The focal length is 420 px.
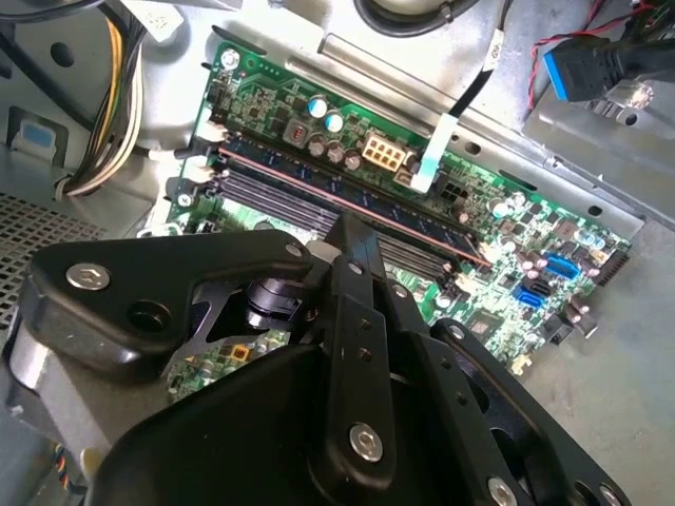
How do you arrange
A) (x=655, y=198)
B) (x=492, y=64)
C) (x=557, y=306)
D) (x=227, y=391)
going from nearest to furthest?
(x=227, y=391)
(x=655, y=198)
(x=492, y=64)
(x=557, y=306)

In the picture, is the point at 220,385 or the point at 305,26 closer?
the point at 220,385

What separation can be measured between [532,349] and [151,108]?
0.876 ft

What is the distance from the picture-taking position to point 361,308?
0.324 ft

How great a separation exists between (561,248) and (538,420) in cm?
17.1

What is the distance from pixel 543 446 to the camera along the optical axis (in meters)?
0.086

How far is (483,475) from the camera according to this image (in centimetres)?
6.5

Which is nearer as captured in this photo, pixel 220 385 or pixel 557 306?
pixel 220 385

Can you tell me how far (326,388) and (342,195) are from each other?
0.123 metres

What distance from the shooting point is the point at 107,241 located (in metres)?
0.078

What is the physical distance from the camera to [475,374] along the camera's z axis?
0.104 metres

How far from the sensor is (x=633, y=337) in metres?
0.221

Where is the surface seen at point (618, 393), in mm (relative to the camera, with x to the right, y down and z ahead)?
(149, 75, 218)

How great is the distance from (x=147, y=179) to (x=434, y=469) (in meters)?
0.202

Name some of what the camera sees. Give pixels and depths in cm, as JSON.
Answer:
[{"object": "ram", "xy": [422, 234], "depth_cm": 19.2}]

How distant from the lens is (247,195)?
0.209 meters

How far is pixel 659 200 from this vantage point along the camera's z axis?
0.129 metres

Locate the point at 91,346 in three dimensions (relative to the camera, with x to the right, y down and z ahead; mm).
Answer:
(-38, 14, 64)
